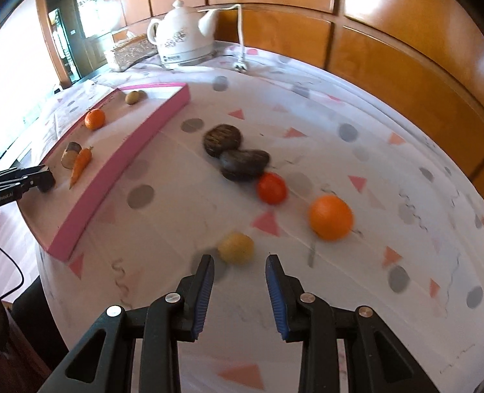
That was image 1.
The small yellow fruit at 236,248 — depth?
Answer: 14.4 centimetres
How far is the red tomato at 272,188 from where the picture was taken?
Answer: 17.5 centimetres
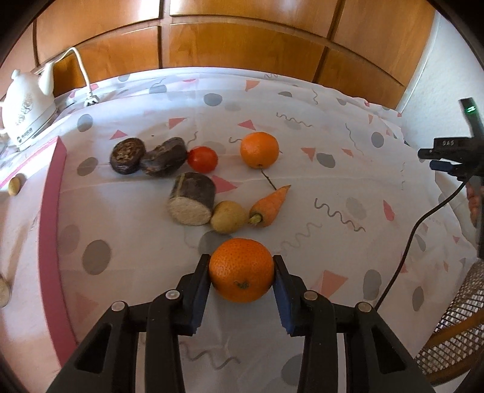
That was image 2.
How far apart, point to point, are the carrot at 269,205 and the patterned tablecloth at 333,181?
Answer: 11.4 centimetres
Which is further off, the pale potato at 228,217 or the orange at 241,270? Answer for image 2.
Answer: The pale potato
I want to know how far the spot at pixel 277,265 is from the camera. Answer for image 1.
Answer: 10.2 centimetres
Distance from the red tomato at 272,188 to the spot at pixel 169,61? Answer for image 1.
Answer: 46.4 centimetres
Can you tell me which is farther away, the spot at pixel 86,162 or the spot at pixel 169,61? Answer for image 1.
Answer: The spot at pixel 169,61
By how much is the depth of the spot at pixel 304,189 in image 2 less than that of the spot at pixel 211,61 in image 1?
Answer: 22.0 centimetres
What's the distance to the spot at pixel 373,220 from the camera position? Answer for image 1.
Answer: 18.1 centimetres
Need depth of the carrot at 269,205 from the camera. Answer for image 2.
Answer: 15.1 centimetres
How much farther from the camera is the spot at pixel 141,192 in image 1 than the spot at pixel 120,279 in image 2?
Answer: 8.1 centimetres
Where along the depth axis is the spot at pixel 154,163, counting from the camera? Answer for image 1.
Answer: 21.6 centimetres
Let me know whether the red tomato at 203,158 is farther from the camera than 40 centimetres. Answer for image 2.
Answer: Nope
